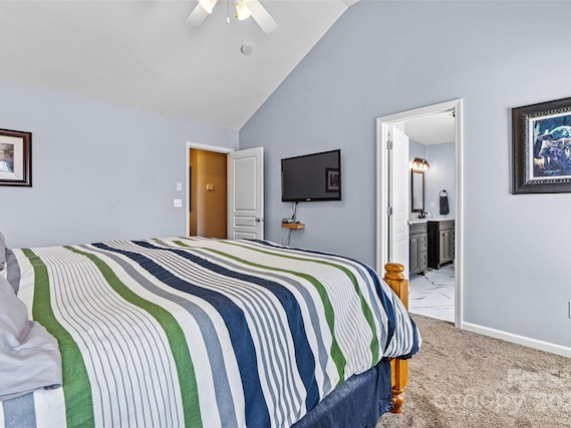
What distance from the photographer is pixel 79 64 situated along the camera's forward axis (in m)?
3.25

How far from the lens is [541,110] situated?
2.33 metres

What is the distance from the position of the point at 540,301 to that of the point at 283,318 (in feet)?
7.79

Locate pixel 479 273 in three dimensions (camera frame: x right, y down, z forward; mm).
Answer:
(1644, 503, 2679)

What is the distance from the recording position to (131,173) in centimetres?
396

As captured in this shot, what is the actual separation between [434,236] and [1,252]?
17.0ft

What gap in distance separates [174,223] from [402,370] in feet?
11.6

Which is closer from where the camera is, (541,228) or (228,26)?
(541,228)

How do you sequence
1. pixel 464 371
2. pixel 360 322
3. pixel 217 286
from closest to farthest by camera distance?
pixel 217 286 < pixel 360 322 < pixel 464 371

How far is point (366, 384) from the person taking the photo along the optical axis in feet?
4.51

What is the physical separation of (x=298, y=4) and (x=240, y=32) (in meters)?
0.69

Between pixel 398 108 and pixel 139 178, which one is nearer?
pixel 398 108

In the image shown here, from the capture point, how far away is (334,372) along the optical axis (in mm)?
1167

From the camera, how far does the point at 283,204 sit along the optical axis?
4.44m

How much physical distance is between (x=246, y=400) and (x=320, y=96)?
3.65m

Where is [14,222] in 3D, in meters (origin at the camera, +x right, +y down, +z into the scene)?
(-2.69, 0.08, 3.20)

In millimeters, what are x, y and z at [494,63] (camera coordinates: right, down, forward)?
(1705, -1229, 2577)

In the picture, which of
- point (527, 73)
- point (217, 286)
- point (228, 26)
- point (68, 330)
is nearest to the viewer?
point (68, 330)

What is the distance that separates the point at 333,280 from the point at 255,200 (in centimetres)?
339

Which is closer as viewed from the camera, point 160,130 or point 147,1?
point 147,1

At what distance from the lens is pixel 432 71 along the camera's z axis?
2.95 meters

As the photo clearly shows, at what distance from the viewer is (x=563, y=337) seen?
227cm

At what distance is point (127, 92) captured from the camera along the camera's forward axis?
374 cm
